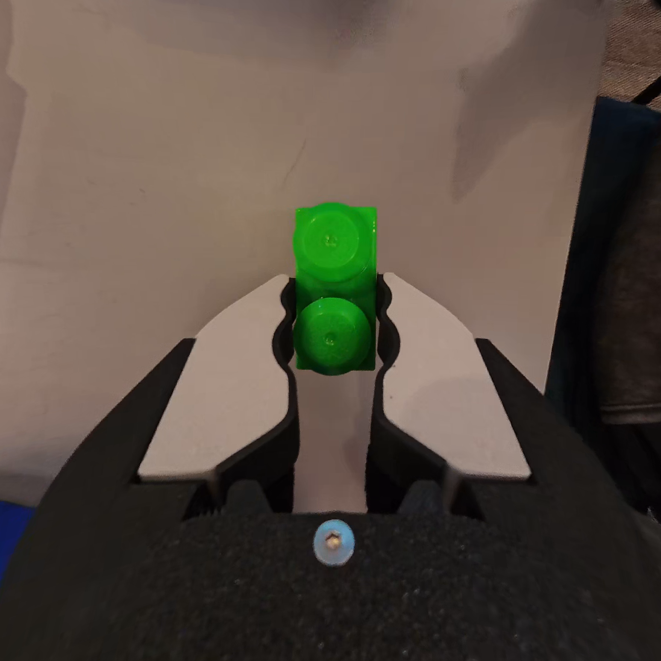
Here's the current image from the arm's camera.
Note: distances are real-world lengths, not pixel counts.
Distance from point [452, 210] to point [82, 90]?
11.6 inches.
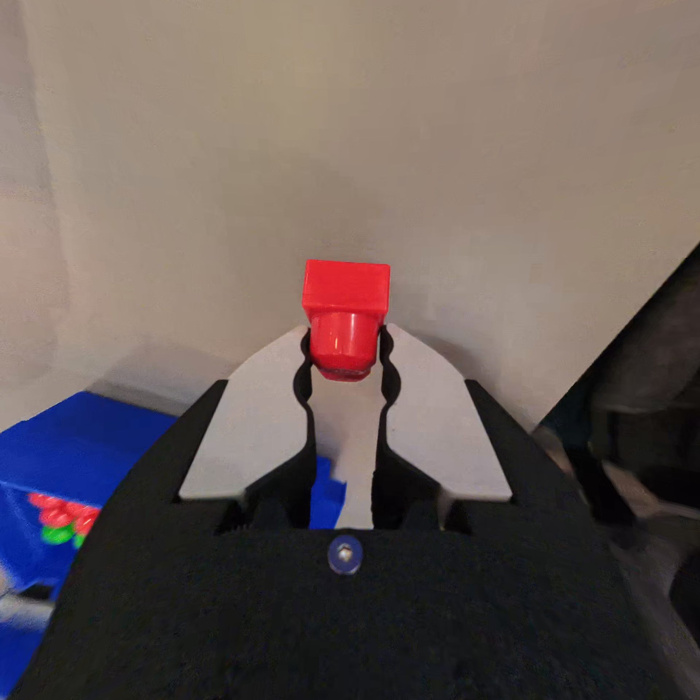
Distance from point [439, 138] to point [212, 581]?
8.5 inches.
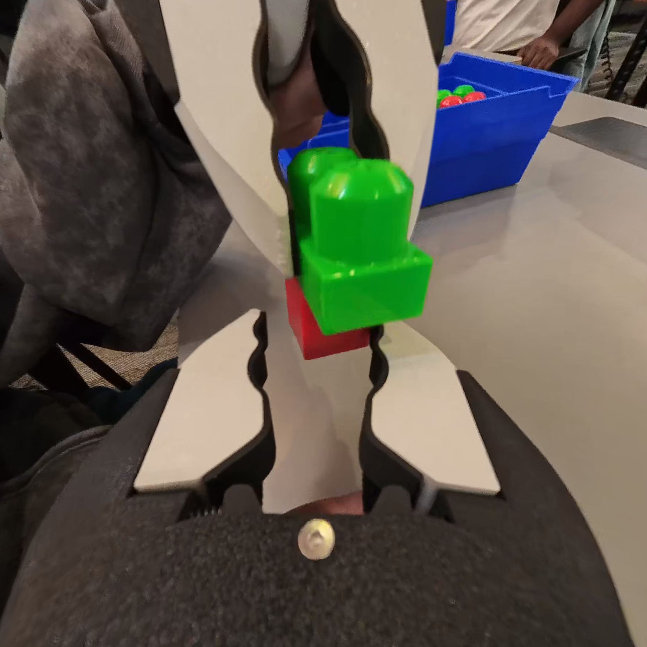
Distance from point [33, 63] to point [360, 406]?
10.9 inches.
